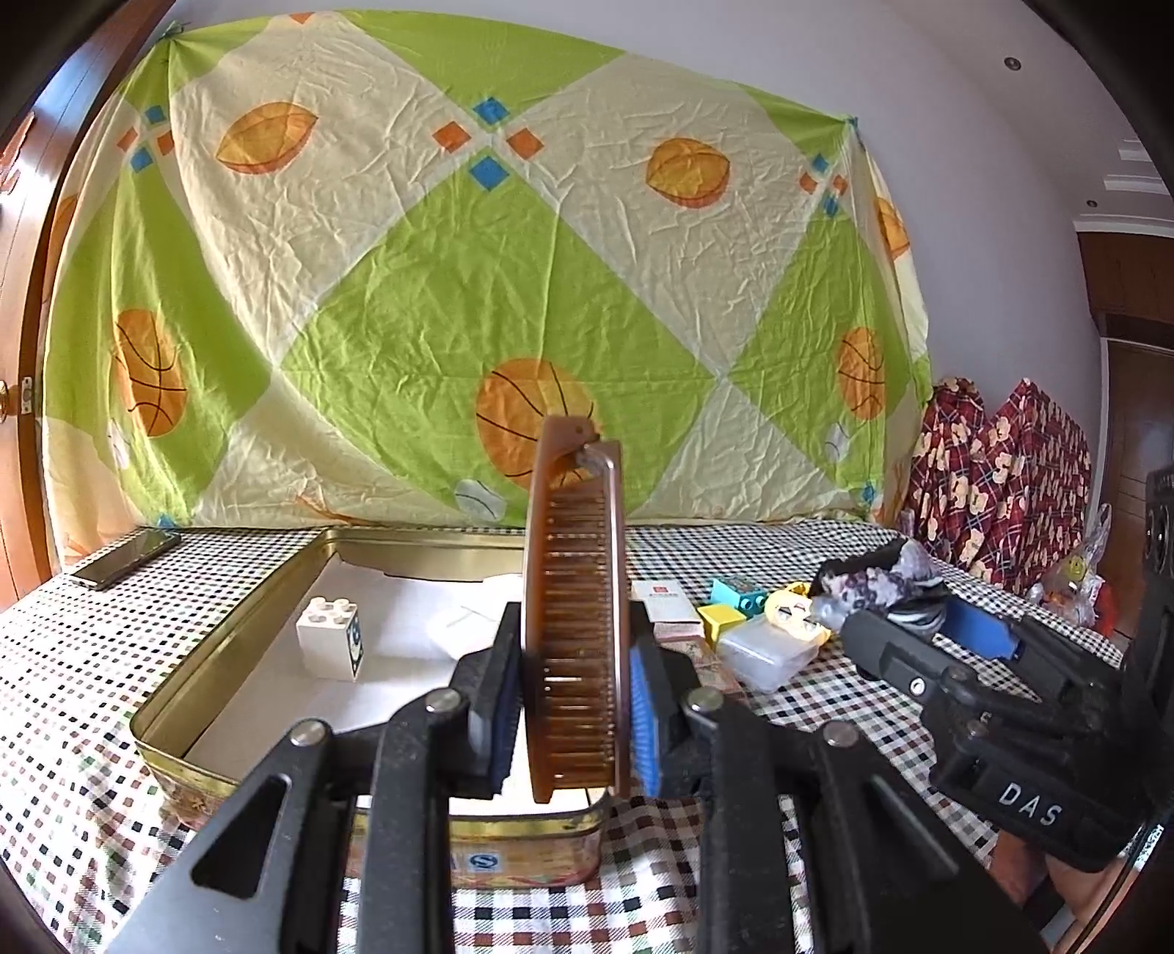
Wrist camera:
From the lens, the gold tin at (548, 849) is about 11cm away.
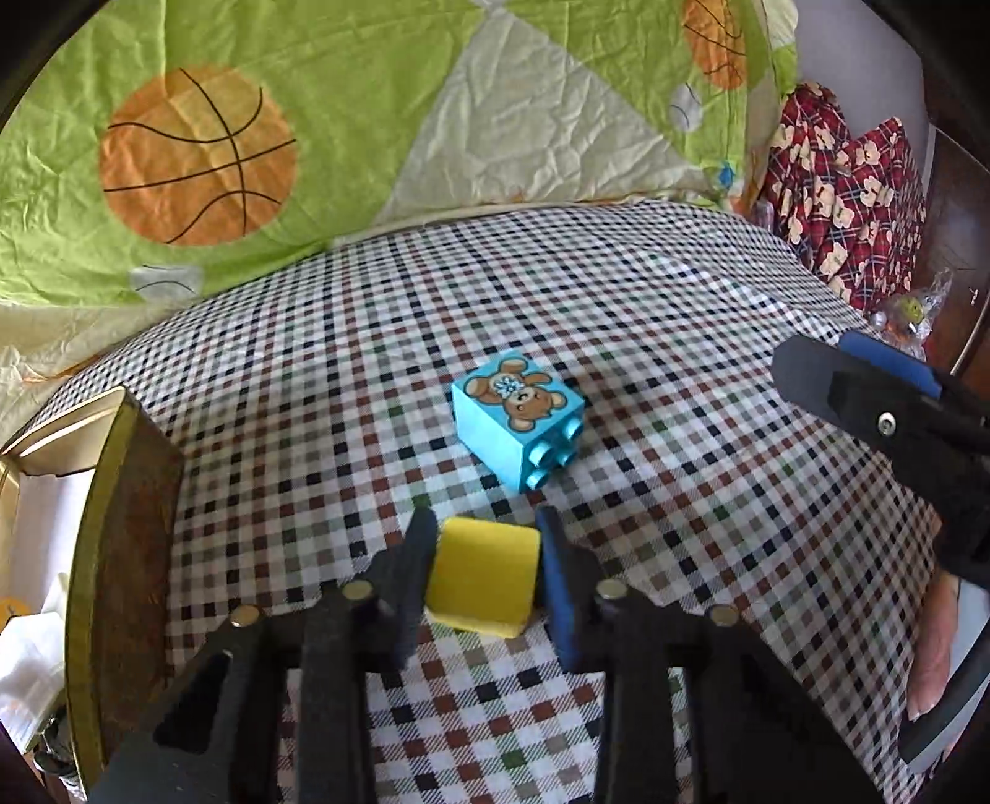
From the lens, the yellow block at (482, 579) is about 10cm away.
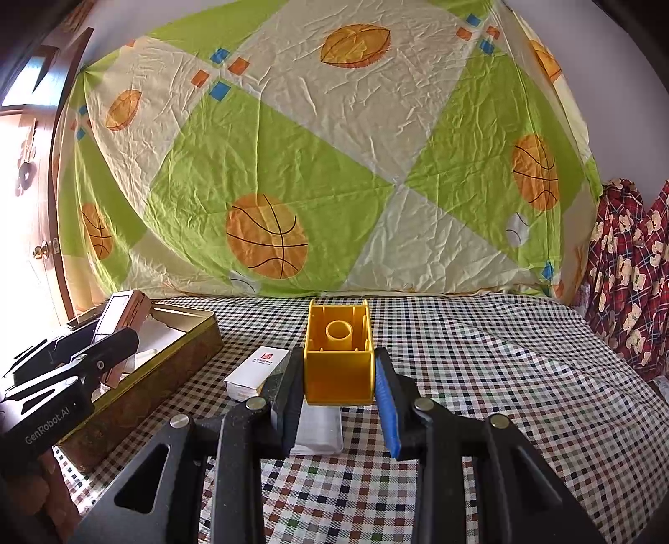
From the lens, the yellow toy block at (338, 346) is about 12cm away.
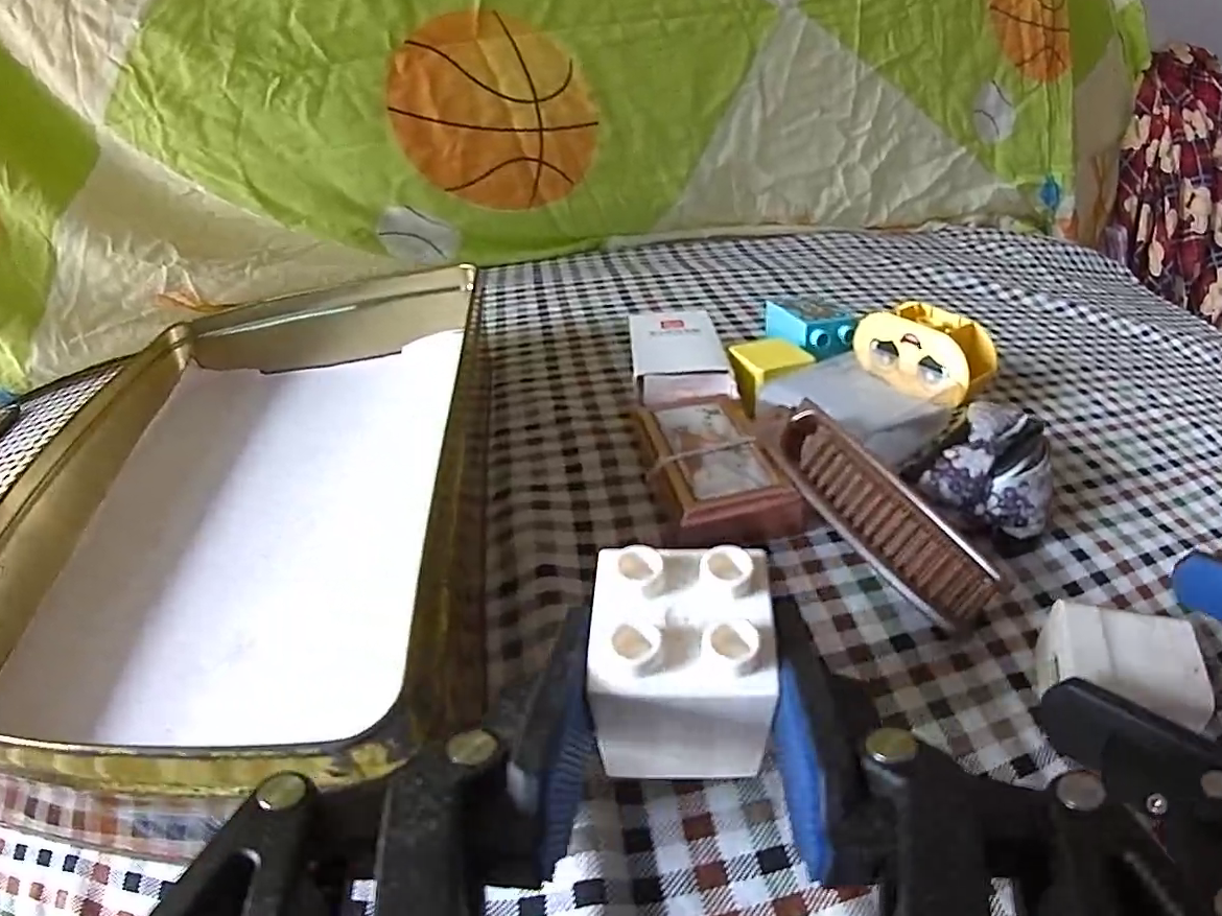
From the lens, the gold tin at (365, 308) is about 31cm away.
